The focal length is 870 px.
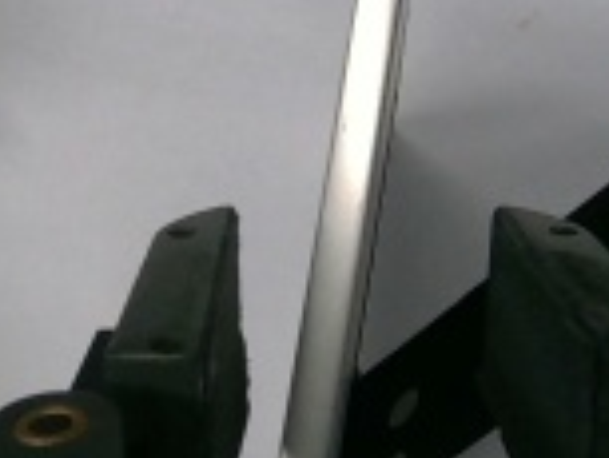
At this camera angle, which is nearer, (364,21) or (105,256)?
(364,21)

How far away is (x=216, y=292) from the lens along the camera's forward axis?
0.085 meters

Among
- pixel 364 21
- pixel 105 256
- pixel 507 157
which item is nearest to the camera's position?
pixel 364 21

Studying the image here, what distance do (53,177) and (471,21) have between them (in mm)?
156

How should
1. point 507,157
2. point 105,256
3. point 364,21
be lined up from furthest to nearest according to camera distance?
point 105,256 > point 507,157 > point 364,21

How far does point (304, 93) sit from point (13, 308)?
0.413 feet

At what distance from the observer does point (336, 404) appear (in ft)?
0.288

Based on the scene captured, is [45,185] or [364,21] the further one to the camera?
[45,185]

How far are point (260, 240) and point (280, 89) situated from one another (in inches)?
2.08

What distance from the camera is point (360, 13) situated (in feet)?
0.354

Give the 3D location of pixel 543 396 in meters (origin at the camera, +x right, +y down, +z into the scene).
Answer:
(0.023, 0.016, 0.084)

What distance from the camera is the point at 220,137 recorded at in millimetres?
295

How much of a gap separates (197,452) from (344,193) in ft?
0.112

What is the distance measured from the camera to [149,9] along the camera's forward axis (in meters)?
0.317

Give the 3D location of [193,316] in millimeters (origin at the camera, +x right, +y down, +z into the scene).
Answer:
(-10, 8, 80)

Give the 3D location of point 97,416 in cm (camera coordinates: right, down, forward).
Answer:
(-1.7, 1.5, 6.9)

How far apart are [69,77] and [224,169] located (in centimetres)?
7.6

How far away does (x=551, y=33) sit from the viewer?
27.1 cm

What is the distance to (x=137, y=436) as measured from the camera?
0.073 meters

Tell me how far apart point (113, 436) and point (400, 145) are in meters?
0.218

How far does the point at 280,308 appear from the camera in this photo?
0.274m

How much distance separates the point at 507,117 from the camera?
26.8 cm

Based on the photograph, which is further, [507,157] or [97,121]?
[97,121]
